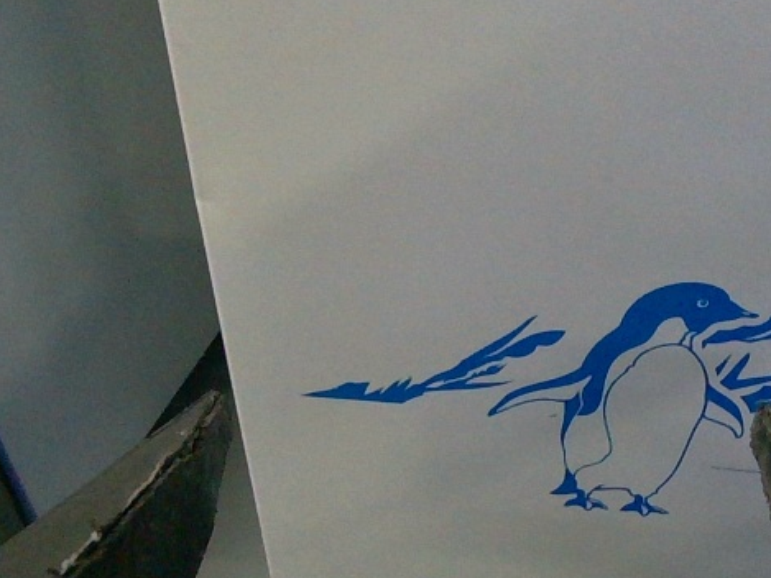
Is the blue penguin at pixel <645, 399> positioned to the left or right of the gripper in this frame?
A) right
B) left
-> A
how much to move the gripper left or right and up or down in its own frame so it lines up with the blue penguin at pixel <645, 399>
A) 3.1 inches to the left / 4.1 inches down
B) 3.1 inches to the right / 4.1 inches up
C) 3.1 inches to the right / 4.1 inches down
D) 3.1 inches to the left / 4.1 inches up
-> C
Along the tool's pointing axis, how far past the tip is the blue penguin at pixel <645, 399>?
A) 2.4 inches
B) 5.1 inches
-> B
